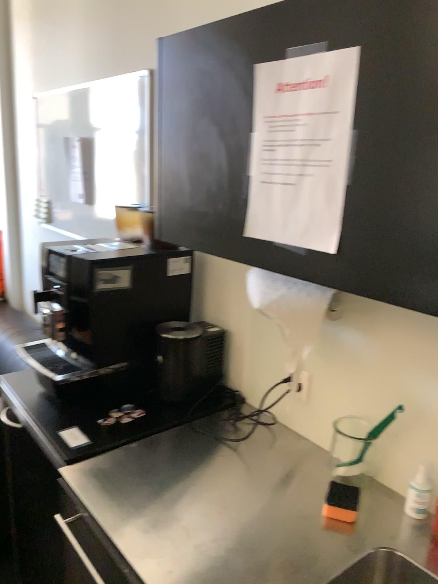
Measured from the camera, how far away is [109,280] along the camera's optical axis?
53.8 inches

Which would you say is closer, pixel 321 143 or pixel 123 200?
pixel 321 143

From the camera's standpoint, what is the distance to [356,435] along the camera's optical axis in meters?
1.22

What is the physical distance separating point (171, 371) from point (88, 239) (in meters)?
1.14

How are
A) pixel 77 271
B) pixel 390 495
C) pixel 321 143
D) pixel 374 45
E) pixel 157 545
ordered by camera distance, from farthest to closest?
pixel 77 271 > pixel 390 495 > pixel 157 545 > pixel 321 143 > pixel 374 45

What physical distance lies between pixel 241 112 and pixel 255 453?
2.80 feet

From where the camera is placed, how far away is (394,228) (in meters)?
0.68

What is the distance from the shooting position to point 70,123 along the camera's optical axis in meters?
2.40

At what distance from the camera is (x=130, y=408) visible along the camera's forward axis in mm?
1413

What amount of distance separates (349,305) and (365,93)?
0.57 metres

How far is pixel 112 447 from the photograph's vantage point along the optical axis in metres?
1.24

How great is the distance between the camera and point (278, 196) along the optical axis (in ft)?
2.79

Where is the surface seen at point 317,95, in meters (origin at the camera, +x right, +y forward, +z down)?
(0.15, 0.76, -0.30)

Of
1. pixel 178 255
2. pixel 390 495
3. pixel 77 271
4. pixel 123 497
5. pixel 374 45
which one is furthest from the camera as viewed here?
pixel 178 255

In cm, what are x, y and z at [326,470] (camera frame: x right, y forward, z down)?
(28, 124, 47)

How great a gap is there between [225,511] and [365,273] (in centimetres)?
62

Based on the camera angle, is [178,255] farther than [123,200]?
No

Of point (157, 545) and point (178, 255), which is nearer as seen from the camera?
point (157, 545)

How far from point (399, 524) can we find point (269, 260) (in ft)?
2.24

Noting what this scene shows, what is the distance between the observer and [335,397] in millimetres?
1261

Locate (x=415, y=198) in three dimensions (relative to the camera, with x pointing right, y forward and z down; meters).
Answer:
(0.26, 0.65, -0.12)

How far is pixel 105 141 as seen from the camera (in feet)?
6.90

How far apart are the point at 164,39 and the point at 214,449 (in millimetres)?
989
